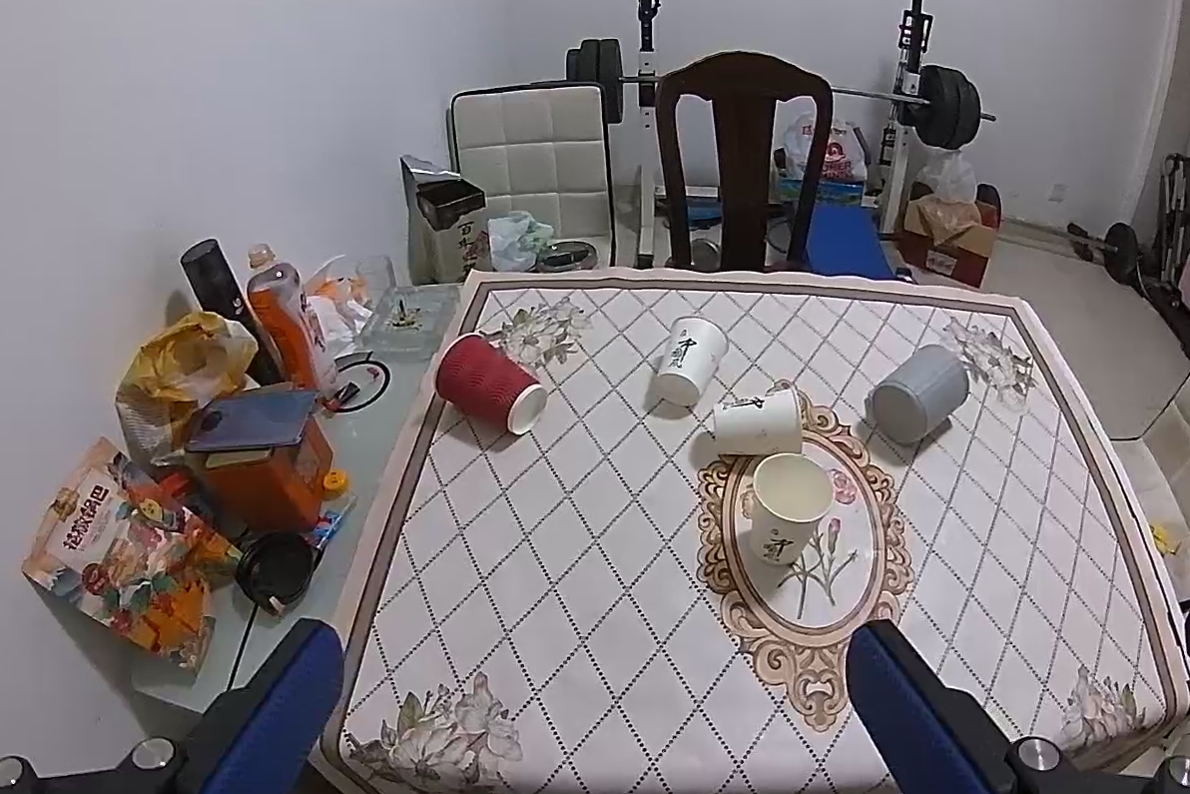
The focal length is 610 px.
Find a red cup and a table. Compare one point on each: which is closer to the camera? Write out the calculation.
Red cup: at (489, 382), depth: about 65.7 cm
Table: at (587, 666), depth: about 50.0 cm
Compare the depths: 50.0 < 65.7
Answer: table
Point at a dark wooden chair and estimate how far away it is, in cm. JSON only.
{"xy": [742, 157], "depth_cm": 129.9}
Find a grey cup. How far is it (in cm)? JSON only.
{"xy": [918, 395], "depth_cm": 58.5}
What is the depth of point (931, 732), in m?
0.077
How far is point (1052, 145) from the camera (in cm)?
197.3
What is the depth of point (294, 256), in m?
0.857
